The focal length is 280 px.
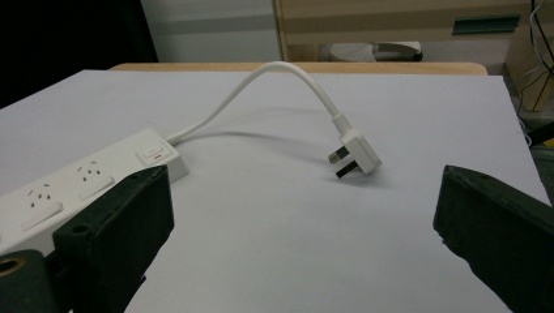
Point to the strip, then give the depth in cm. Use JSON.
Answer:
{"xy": [79, 187], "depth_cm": 25.7}

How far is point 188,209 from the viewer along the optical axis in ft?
0.813

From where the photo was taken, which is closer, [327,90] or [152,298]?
[152,298]

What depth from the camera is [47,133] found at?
417mm

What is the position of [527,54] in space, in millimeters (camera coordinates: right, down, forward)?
(1244, -512, 1395)

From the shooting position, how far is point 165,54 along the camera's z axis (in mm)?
1720

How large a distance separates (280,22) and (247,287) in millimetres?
1485

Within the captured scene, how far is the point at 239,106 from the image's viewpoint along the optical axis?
0.391 m

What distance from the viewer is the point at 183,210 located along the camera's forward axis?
0.248m

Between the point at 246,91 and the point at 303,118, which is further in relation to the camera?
the point at 246,91

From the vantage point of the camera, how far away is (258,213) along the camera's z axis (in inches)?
9.13

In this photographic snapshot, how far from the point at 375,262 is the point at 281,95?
10.57 inches

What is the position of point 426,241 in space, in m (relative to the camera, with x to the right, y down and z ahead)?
(0.101, 0.057, 0.189)

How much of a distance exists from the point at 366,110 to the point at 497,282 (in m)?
0.279

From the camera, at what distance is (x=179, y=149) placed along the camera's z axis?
0.328m

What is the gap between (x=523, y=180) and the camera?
0.711ft

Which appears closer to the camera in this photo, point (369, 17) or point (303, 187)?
point (303, 187)

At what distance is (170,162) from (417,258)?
0.221 meters
